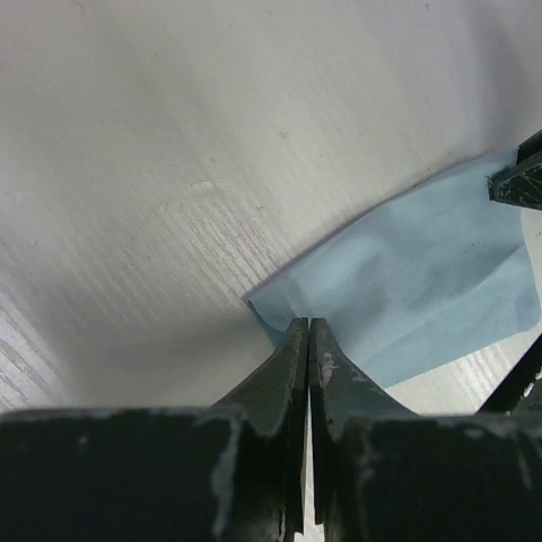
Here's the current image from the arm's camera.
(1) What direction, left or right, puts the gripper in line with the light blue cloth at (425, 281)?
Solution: right
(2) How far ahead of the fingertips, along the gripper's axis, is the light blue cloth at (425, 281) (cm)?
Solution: 3.1 centimeters
